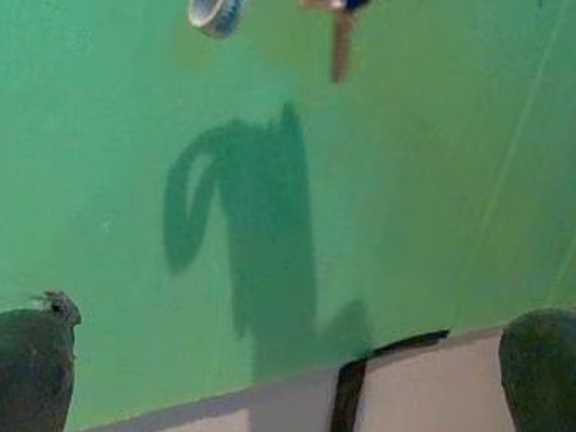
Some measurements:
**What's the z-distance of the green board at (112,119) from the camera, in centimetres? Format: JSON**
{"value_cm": 30.1}

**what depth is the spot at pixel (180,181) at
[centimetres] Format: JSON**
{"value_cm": 33.3}

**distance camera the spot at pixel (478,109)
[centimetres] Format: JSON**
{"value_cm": 42.8}

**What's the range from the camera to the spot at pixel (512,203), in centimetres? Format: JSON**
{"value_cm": 49.0}

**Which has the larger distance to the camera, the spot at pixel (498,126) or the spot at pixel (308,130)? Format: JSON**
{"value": "spot at pixel (498,126)"}

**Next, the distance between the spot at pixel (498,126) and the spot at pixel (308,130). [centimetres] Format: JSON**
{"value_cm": 14.6}

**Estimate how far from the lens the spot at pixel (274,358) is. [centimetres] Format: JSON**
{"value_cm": 42.8}

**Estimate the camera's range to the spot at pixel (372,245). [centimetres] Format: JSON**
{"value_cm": 43.1}

